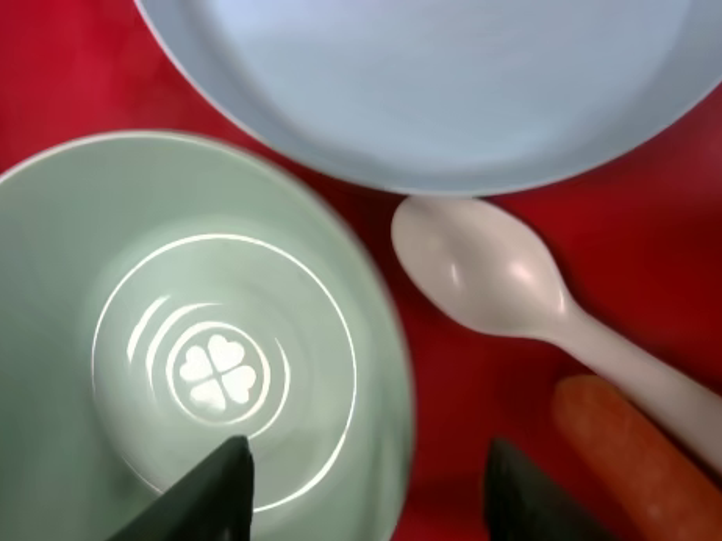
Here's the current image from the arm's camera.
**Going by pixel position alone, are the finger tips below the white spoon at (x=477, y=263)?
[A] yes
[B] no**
A

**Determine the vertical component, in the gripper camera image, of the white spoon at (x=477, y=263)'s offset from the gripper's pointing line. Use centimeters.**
up by 1.4 cm

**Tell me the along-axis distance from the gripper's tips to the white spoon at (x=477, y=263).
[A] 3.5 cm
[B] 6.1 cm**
B

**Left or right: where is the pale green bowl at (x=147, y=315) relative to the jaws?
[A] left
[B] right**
A

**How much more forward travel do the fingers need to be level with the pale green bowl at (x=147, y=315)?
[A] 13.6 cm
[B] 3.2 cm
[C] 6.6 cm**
C

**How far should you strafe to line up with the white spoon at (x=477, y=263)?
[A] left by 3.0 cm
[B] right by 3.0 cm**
B

